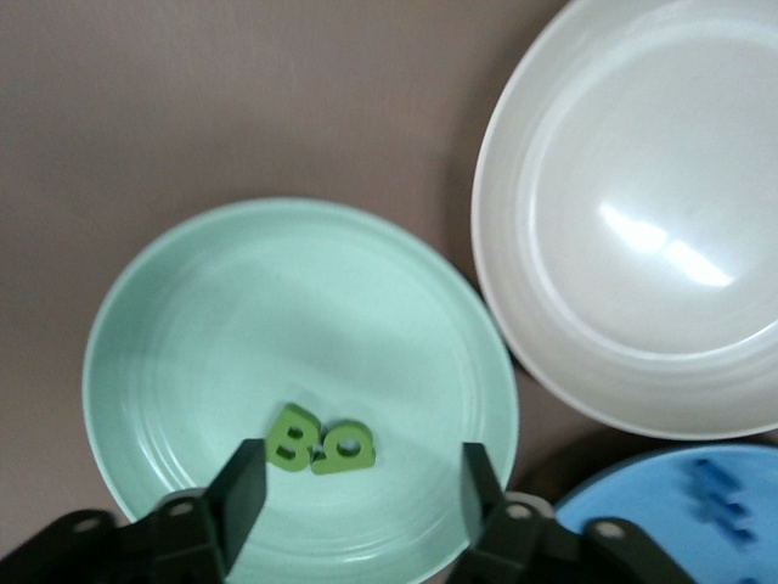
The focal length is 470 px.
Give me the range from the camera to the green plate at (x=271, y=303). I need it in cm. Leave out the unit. 21.9
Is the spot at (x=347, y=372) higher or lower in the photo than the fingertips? higher
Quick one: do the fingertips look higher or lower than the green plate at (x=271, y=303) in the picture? lower
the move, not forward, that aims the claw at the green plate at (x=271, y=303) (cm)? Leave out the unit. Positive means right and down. [-4.6, -5.4]
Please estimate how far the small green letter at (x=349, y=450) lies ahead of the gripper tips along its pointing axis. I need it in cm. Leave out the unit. 6.3
